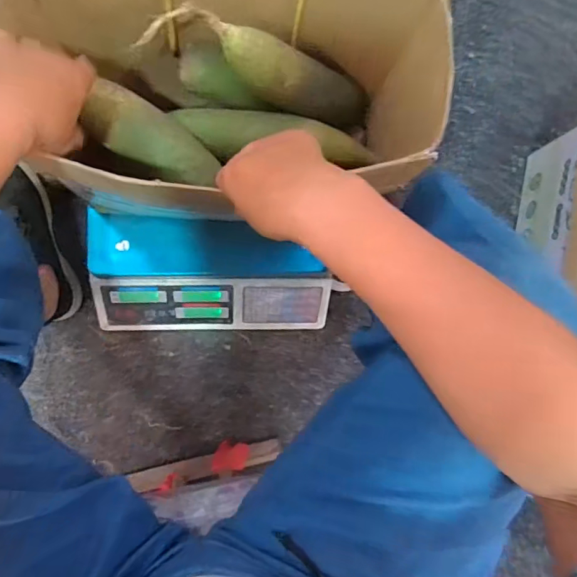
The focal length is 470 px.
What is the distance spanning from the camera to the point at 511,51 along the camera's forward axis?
0.825 meters

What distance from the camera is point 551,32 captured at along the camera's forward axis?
83.4cm

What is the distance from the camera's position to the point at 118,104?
1.401ft

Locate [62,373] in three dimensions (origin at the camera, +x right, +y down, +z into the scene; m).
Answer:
(-0.349, 0.132, 0.698)

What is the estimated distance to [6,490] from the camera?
288 mm

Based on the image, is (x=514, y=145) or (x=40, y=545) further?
(x=514, y=145)

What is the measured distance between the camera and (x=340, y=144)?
1.878 ft

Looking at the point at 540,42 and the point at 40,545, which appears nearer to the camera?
the point at 40,545

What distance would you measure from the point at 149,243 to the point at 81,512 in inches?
14.24

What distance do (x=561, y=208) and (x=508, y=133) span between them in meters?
0.196

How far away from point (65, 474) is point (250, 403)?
1.382ft

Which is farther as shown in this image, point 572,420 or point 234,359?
point 234,359

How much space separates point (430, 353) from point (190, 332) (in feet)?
1.615

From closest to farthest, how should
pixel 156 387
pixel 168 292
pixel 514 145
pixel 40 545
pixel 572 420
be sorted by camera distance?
pixel 572 420, pixel 40 545, pixel 168 292, pixel 156 387, pixel 514 145

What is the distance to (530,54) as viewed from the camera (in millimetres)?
828

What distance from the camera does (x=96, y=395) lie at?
0.706m

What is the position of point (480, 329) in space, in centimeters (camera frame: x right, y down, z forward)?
(9.7, 2.1, 25.1)

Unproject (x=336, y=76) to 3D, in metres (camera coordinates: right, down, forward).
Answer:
(0.050, -0.232, 0.533)

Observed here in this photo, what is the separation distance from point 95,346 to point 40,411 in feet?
0.415

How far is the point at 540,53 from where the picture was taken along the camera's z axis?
83.0 cm

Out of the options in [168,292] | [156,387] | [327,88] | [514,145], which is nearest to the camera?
[327,88]

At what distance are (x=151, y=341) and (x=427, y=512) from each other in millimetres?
485

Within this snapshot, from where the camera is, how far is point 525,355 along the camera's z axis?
241 millimetres
